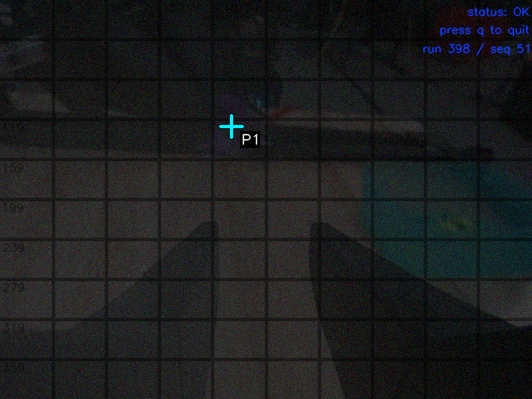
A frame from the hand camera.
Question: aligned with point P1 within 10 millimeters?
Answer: No

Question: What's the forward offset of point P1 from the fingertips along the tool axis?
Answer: 49 millimeters

